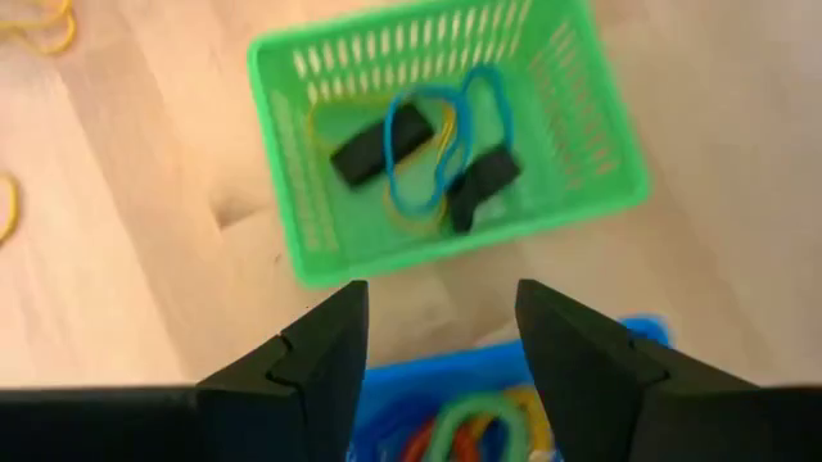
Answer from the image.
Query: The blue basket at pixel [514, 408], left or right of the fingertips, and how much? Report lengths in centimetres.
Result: 3.8 centimetres to the right.
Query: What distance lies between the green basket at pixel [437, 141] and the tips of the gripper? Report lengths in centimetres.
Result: 14.2 centimetres.
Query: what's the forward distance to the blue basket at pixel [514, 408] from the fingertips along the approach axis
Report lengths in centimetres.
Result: 5.5 centimetres.
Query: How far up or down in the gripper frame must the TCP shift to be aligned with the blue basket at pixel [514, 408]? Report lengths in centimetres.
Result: 9.0 centimetres down.
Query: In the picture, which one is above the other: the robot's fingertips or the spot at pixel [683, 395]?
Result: The robot's fingertips.
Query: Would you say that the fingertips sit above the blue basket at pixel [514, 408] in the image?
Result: Yes.
